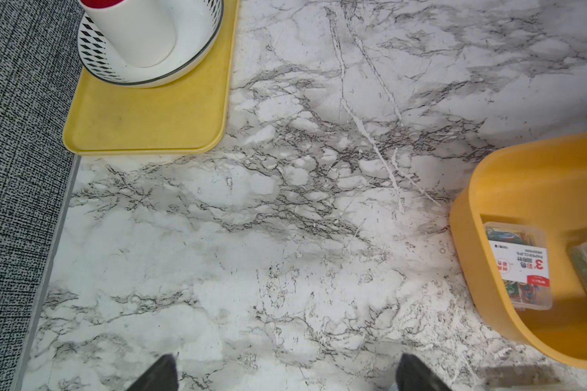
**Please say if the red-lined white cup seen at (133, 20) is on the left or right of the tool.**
Left.

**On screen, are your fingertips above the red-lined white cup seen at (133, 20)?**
No.

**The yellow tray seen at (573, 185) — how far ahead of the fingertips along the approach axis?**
7.6 in.

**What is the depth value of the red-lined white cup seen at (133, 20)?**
12.1 in.

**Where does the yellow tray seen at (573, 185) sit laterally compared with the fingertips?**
Right by 11.7 in.

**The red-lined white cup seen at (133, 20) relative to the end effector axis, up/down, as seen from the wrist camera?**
Up by 5.5 in.

